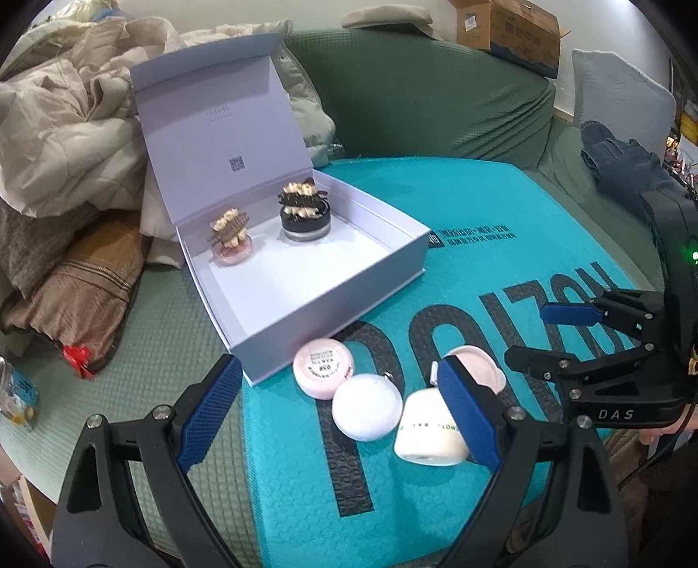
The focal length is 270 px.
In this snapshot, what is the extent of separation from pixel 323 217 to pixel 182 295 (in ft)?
0.671

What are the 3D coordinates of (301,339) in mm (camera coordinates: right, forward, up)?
(-33, 219, -49)

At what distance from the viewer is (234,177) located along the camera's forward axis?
1.068 feet

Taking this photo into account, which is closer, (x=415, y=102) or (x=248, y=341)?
(x=248, y=341)

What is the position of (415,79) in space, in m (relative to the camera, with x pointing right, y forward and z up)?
(0.170, 0.469, 0.459)

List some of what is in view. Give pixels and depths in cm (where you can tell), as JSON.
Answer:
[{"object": "white round case", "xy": [366, 406], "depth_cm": 16.7}, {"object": "cream jar", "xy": [430, 437], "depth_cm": 13.5}, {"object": "open white gift box", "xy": [392, 258], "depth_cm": 24.2}, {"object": "green couch", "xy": [415, 96], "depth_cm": 49.9}, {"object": "cardboard box", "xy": [510, 26]}, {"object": "black jar", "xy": [305, 223], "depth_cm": 32.3}]

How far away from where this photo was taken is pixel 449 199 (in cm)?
43.2

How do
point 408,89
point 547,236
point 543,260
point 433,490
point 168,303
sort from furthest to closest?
point 408,89, point 547,236, point 543,260, point 168,303, point 433,490

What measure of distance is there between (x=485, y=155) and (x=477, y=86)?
0.207 metres

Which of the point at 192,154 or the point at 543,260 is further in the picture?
the point at 543,260

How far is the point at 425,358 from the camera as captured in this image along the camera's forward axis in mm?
231

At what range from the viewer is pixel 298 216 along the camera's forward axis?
0.330 m

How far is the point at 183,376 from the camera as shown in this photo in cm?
21.9

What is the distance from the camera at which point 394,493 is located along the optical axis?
0.480ft

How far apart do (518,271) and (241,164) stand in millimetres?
405

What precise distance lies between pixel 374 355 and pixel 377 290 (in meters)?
0.062

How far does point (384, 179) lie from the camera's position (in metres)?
0.478

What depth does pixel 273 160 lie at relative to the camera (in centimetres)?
35.0
